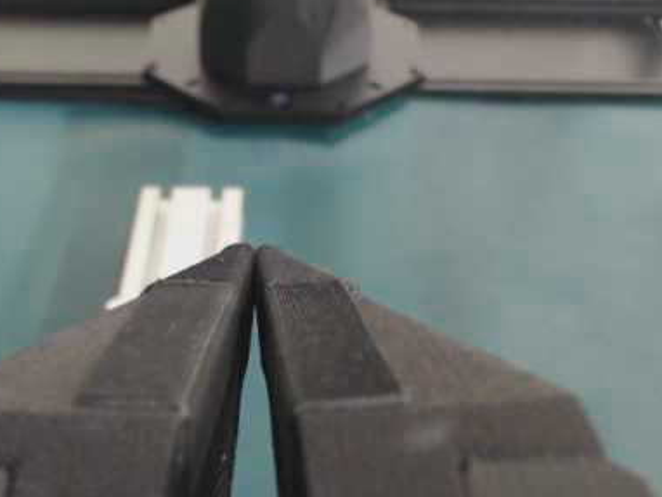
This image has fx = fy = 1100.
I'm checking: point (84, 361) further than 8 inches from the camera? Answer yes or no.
No
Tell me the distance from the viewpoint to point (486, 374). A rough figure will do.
About 4 inches
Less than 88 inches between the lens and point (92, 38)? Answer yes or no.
Yes
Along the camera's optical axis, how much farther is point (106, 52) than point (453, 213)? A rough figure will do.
About 7 inches
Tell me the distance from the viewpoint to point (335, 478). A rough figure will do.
About 4 inches
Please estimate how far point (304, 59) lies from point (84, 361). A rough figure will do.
About 29 inches
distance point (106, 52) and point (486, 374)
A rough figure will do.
About 34 inches
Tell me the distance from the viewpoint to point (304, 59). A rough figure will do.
About 33 inches
